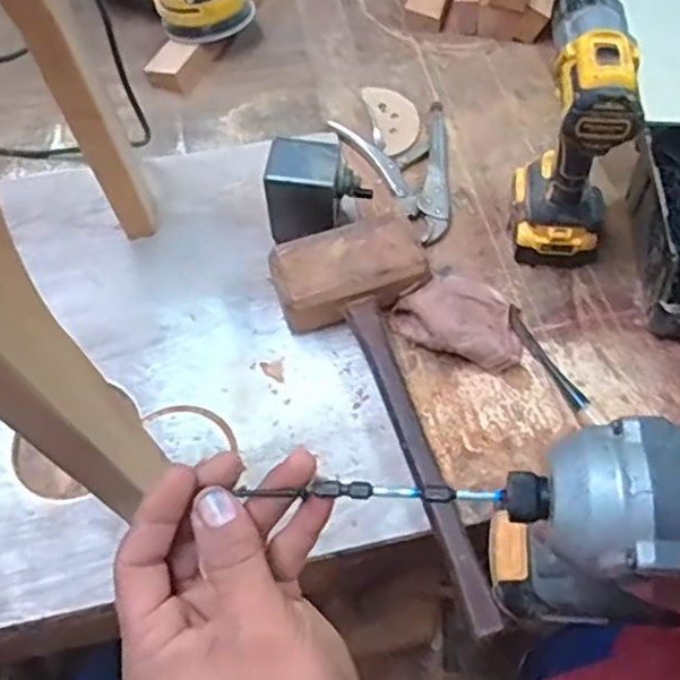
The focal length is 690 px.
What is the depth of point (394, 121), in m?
0.857
